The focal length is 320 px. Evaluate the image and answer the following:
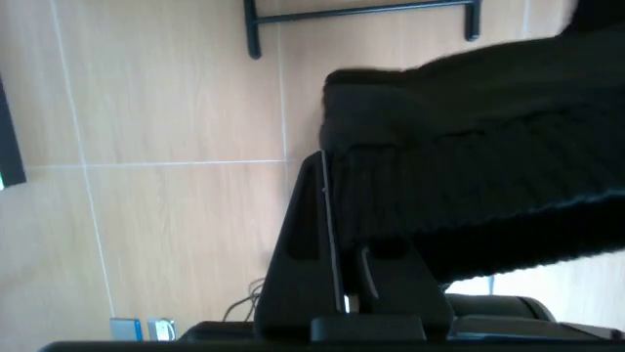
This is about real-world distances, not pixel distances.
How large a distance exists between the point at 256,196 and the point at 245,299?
0.465m

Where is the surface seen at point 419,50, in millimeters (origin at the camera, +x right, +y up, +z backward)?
(391, 444, -1122)

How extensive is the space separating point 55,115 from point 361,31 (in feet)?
4.043

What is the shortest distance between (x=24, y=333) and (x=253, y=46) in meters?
1.695

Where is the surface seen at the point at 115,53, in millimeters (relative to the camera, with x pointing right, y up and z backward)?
(-727, 464, -1198)

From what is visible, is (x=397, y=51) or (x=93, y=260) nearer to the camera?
(x=397, y=51)

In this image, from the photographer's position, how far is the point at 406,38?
111.7 cm

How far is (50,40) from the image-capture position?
1.204 m

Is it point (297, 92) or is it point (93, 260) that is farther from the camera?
point (93, 260)

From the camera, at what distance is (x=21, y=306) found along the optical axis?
1.466m

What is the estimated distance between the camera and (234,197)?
1.281 m

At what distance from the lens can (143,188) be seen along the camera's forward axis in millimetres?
1300

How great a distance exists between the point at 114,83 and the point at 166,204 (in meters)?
0.507

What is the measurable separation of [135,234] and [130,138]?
0.405 m

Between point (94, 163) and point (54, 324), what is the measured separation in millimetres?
819

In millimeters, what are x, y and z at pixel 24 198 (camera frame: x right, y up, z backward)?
(-1207, -93, -1352)

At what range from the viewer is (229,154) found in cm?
124.7

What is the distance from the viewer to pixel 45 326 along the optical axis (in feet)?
4.854

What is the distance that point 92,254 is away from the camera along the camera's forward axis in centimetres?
138.4

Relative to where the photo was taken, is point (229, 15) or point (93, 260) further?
point (93, 260)

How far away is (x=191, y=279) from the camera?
4.489ft
